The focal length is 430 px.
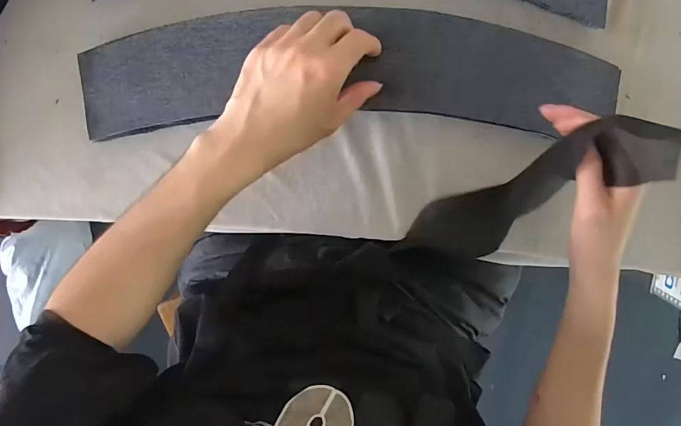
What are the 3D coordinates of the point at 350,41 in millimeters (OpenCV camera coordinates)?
(9, -125, 294)

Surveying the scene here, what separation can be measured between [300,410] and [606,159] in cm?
29.2

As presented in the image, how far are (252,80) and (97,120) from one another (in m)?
0.164

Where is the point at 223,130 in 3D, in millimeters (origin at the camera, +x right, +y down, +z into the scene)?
(-79, -58, 284)

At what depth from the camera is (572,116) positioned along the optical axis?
277 mm

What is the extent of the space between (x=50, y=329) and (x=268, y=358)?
177 mm

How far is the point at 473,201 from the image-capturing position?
38.6cm

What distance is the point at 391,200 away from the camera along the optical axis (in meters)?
0.381

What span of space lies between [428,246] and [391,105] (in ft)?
0.462

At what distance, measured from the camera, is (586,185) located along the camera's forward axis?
0.266 metres

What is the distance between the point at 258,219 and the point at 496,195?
219 mm

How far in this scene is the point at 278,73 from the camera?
27.8cm

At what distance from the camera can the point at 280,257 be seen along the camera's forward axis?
43.0 centimetres

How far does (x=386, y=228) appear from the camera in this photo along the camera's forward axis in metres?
0.387

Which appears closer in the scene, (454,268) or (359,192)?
(359,192)

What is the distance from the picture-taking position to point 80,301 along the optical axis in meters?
0.265

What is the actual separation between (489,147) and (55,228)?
3.382ft

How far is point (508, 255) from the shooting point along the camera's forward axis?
0.399 m

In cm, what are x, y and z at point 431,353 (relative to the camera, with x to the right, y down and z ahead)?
(8.5, 12.6, 37.0)
